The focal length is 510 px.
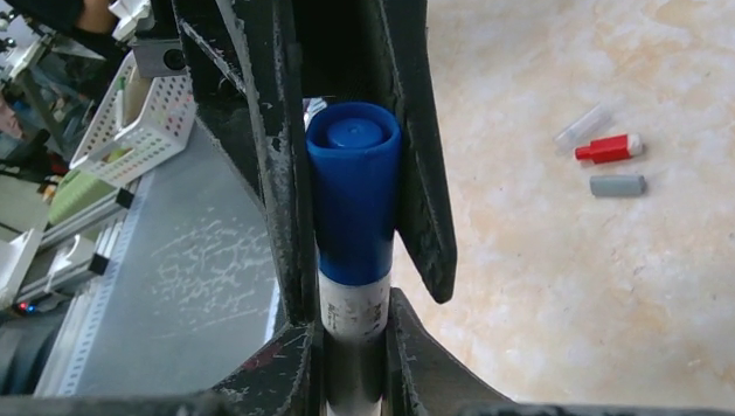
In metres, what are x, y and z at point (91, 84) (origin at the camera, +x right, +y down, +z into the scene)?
(-1.998, -0.891, 3.703)

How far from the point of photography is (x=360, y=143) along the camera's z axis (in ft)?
0.247

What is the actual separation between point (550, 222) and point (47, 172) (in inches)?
144.24

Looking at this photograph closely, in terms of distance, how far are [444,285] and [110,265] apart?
78.7cm

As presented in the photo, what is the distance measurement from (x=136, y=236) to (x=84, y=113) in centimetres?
391.3

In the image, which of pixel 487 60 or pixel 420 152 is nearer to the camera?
pixel 420 152

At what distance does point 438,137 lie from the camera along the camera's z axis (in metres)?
0.079

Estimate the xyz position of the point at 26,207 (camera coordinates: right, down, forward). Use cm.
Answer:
(-269.4, -0.3, 399.5)

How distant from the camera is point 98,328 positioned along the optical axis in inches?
26.58

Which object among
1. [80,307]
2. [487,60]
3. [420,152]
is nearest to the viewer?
[420,152]

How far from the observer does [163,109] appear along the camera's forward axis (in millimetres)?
777

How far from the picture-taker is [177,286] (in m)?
0.597

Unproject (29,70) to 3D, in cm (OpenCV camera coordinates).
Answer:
(-190.9, -77.5, 288.9)

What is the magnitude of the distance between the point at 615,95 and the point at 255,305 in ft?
1.169

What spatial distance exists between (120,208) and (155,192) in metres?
0.086

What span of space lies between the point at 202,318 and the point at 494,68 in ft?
1.258

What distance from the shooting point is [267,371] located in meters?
0.085

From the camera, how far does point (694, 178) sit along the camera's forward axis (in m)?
0.294

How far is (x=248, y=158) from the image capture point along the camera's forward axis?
10.8 centimetres

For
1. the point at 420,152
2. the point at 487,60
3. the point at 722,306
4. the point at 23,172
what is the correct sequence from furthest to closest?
the point at 23,172, the point at 487,60, the point at 722,306, the point at 420,152

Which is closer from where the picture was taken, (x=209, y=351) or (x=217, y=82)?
(x=217, y=82)

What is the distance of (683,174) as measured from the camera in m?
0.299

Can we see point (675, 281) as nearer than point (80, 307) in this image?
Yes
